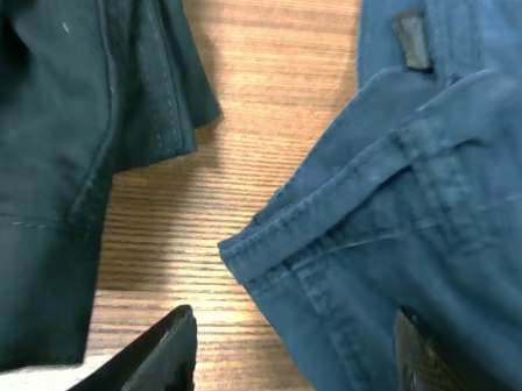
the blue garment at 470,205 side-to-side offset from the gripper axis: Right: 4.7 centimeters
forward reach from the jaw tips to the blue garment at 470,205: 2.0 centimeters
vertical TCP jog to the blue garment at 470,205 in wrist frame: Up: 2.3 centimeters
